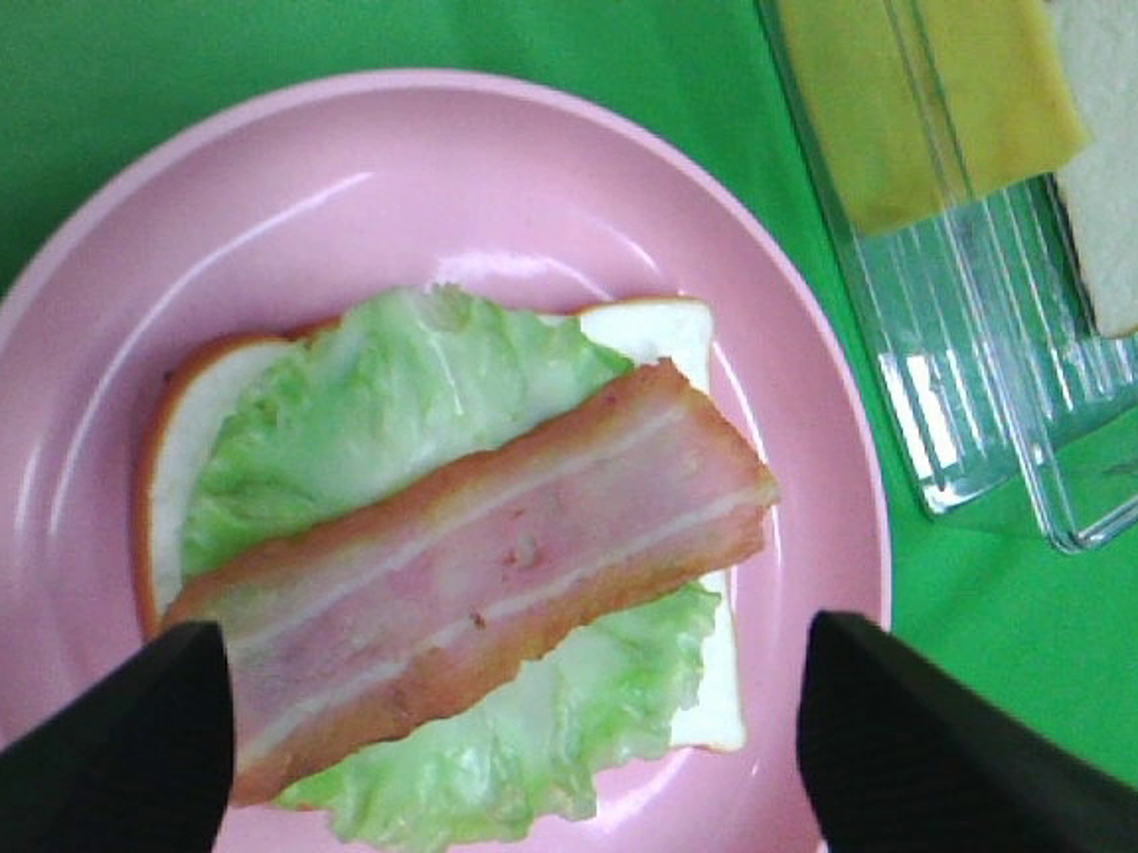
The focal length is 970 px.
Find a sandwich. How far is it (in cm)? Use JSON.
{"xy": [453, 514], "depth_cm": 19.5}
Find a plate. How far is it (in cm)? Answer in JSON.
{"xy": [326, 192], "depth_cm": 20.4}
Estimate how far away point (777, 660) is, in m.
0.25
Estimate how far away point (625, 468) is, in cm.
21.4
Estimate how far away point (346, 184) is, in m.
0.20
